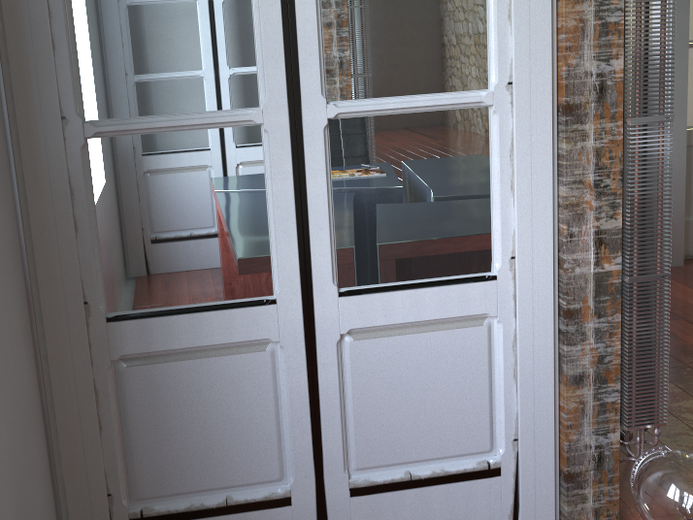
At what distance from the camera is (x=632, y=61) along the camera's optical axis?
80.1 inches

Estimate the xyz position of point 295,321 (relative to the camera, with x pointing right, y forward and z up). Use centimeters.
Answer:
(-12, 207, -15)

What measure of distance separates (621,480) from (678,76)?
260cm

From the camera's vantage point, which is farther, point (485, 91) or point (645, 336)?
point (645, 336)

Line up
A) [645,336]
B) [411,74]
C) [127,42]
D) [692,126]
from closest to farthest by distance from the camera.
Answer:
[127,42] < [411,74] < [645,336] < [692,126]

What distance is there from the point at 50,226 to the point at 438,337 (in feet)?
3.18

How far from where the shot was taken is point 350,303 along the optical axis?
82.3 inches

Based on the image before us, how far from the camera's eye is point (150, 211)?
76.8 inches

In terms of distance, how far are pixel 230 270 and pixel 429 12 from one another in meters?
0.76

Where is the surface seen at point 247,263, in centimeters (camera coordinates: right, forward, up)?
(-24, 203, -1)

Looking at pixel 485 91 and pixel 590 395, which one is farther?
pixel 590 395

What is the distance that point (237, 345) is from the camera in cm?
208

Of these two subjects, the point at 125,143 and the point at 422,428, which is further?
the point at 422,428

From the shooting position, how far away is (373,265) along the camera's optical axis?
2.09 m

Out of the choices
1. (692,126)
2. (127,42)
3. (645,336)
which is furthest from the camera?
(692,126)

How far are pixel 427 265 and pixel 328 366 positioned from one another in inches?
13.6

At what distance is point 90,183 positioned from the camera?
6.26ft

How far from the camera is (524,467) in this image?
228 cm

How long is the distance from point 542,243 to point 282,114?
2.34 feet

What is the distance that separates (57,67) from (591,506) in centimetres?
174

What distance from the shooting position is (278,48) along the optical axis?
1.91 metres

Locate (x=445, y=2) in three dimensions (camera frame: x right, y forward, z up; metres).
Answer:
(0.23, 1.97, 0.60)

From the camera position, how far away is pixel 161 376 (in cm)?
205
